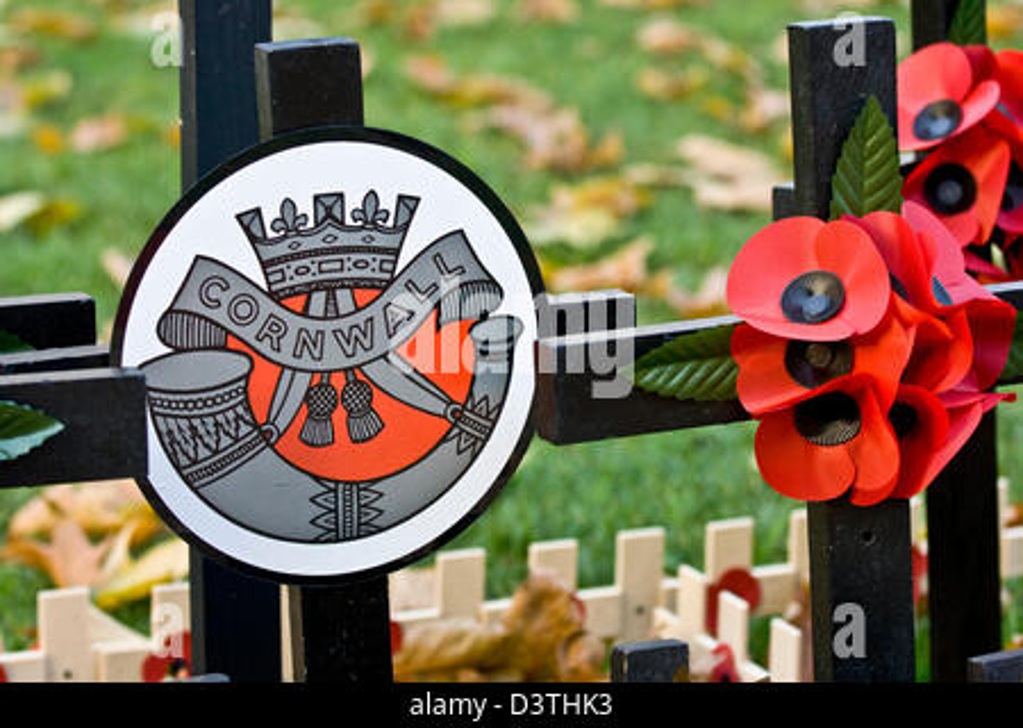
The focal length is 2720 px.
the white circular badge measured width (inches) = 6.0
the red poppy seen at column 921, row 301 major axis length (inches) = 2.4
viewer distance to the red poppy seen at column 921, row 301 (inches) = 36.3
